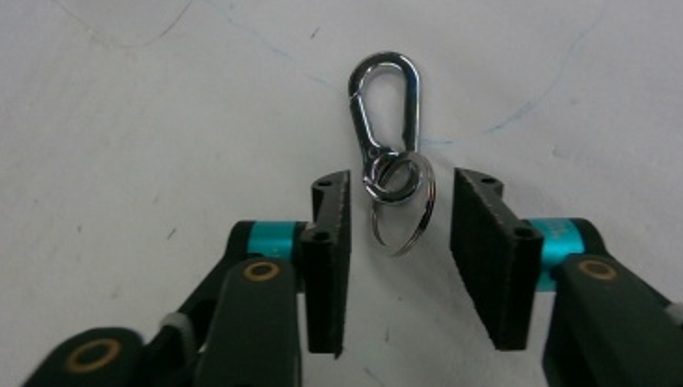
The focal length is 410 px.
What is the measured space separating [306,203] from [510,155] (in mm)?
65

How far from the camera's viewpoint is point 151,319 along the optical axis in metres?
0.146

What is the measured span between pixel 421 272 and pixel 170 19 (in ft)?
0.451

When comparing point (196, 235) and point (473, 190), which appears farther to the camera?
point (196, 235)

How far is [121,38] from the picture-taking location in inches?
6.67

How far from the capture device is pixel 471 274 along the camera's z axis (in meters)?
0.085

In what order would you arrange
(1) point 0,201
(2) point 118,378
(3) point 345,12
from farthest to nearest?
(1) point 0,201 → (3) point 345,12 → (2) point 118,378

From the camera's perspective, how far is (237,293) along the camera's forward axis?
0.065 m

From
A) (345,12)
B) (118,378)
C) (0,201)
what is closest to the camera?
(118,378)

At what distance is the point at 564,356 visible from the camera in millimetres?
64

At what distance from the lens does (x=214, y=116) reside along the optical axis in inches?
5.87

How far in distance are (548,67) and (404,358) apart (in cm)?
9.4

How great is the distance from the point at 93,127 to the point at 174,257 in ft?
0.221

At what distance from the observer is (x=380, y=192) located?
123mm

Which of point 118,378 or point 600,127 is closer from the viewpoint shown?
point 118,378

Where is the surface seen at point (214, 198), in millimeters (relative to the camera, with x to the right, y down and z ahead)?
(-44, 2, 144)

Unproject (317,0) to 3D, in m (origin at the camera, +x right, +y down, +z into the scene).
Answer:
(-0.008, -0.068, 0.142)

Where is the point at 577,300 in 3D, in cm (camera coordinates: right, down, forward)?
(3.6, 1.6, 6.0)

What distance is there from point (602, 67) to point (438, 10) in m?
0.052

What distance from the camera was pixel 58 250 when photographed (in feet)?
0.539

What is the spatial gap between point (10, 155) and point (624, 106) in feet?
0.764

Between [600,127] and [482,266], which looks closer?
[482,266]

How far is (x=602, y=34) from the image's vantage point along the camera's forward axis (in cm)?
11.1
